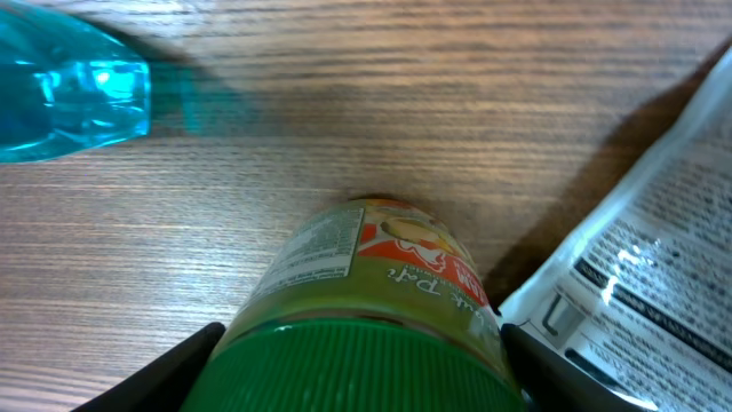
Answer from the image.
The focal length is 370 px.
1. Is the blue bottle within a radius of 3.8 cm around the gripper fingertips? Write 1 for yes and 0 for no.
0
